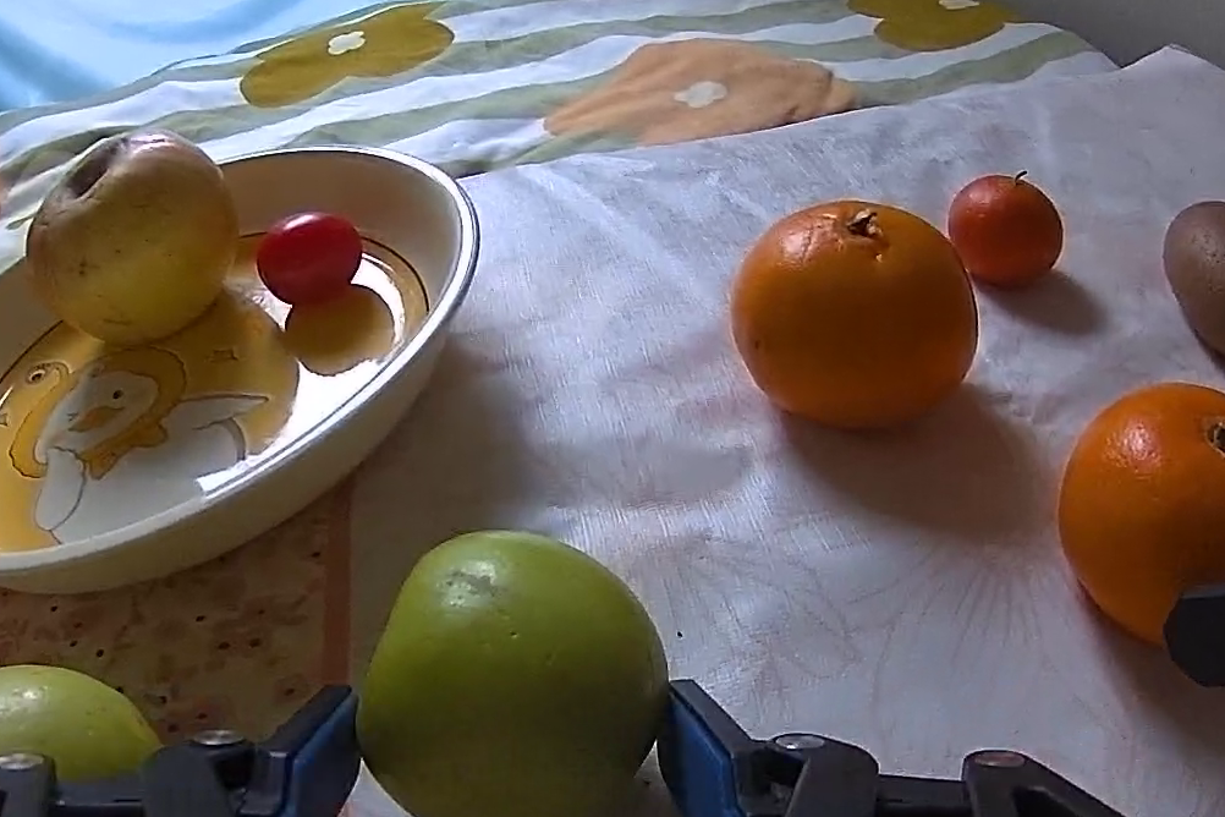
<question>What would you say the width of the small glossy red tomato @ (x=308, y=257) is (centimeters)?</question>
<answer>around 3.4cm</answer>
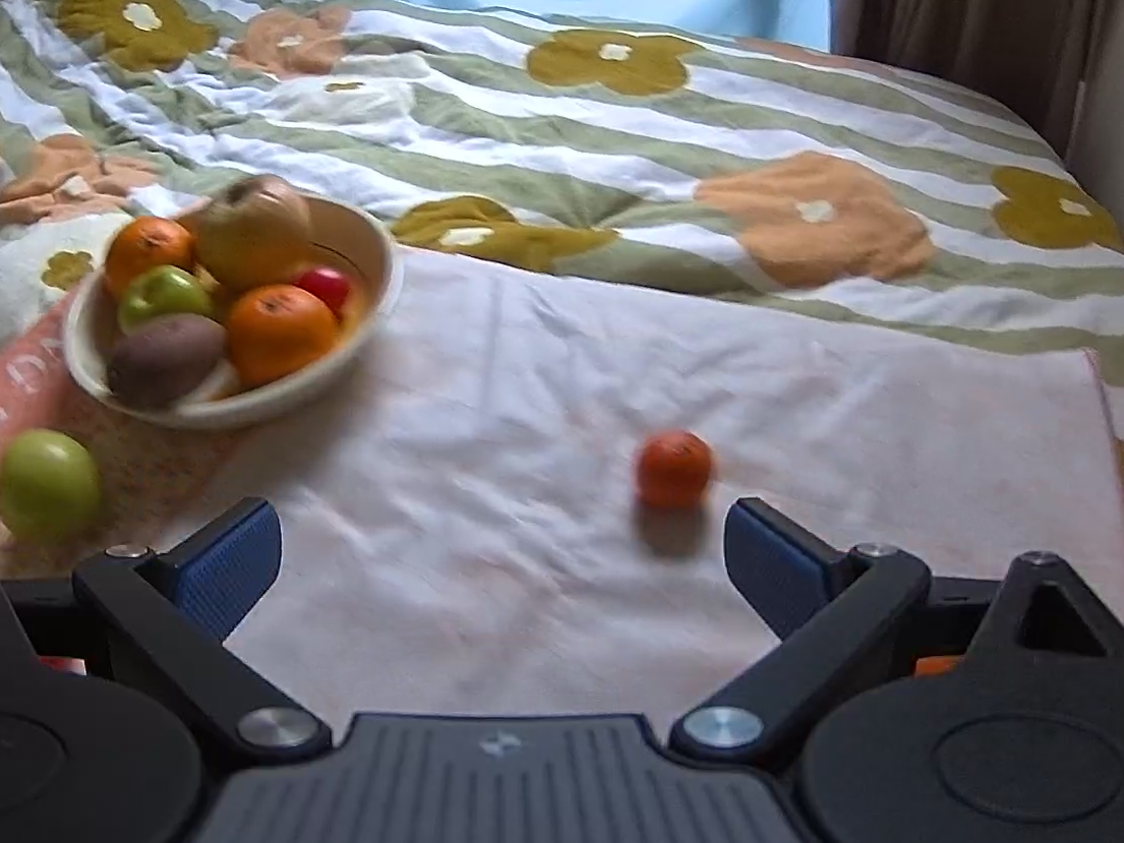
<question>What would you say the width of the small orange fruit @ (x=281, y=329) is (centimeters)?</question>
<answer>around 5.5cm</answer>
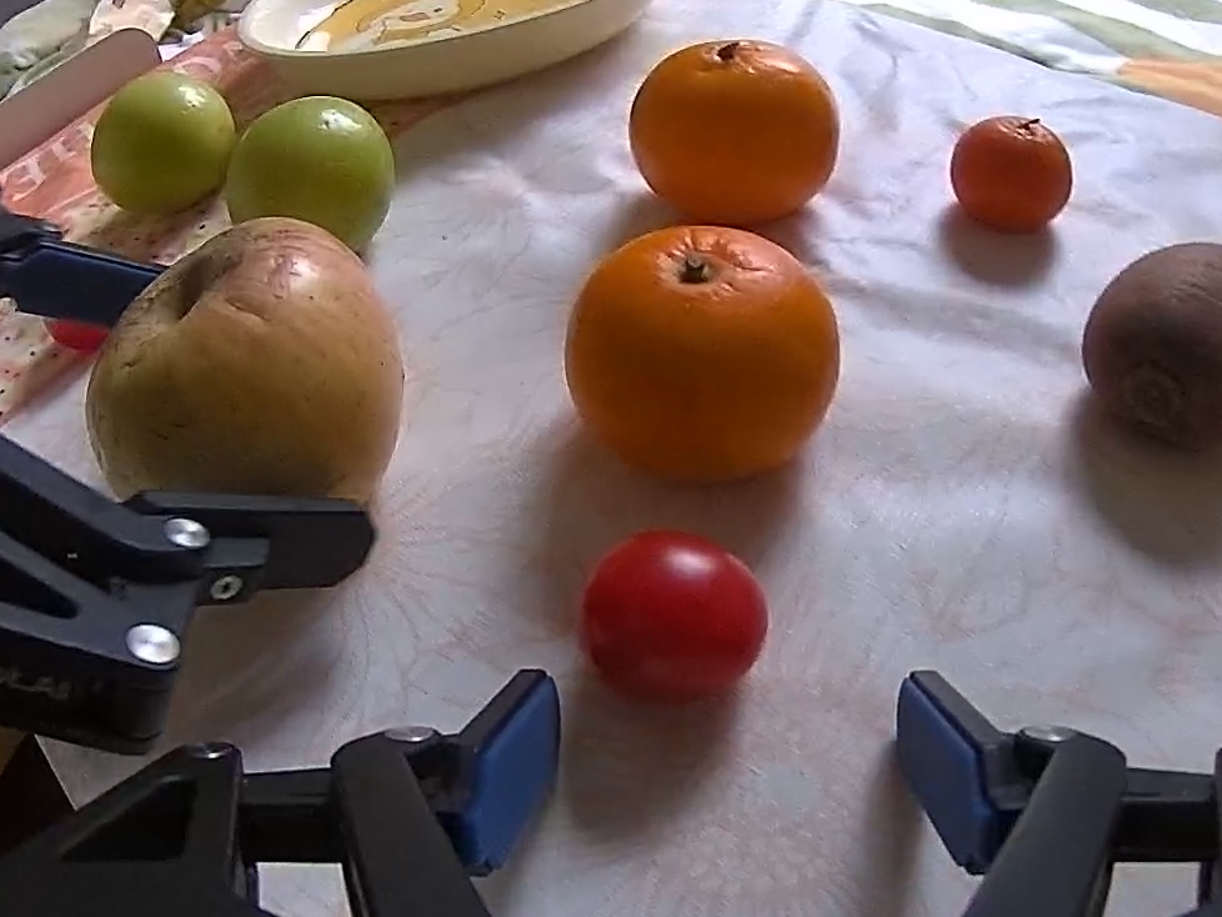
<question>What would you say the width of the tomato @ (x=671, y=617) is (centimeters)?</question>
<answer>around 3.3cm</answer>
